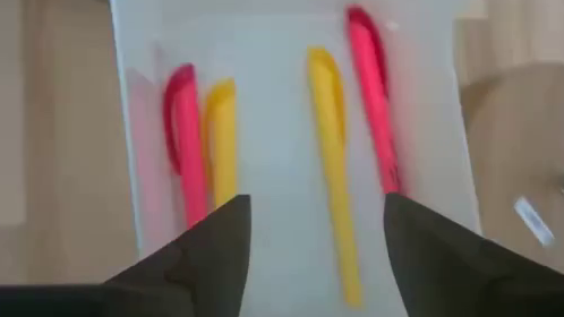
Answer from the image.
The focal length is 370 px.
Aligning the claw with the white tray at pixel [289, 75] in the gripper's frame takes 0.9 cm left and 2.1 cm up.
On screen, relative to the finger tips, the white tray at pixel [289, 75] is higher.
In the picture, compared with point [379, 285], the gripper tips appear higher.
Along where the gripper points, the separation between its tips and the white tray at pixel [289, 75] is 10.7 cm.
